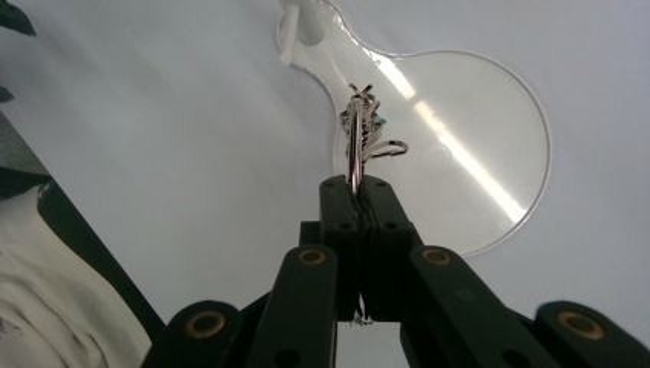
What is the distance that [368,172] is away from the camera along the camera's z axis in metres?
0.28

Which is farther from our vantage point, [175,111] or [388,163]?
[175,111]

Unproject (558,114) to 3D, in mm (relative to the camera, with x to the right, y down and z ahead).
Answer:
(186, -55, 263)

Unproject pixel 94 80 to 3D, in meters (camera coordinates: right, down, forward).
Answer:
(-0.222, -0.100, 0.319)

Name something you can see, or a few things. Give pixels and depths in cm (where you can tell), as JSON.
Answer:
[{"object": "glossy base disc", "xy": [474, 177], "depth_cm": 27.3}, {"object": "ring", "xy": [354, 141]}]

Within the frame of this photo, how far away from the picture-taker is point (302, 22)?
0.772 feet

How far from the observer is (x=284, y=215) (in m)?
0.30

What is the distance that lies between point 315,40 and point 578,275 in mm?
288

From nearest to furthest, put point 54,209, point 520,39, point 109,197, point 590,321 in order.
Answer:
1. point 590,321
2. point 520,39
3. point 109,197
4. point 54,209

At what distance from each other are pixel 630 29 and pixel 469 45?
0.12m

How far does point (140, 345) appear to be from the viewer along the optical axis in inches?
16.47

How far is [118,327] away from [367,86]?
41.6 cm

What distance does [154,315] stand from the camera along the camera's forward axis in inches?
16.27

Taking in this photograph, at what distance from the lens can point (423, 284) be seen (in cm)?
6.5

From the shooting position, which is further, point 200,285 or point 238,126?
point 200,285

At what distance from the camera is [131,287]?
414 millimetres

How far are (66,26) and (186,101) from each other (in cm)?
14.2

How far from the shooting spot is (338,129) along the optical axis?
283mm
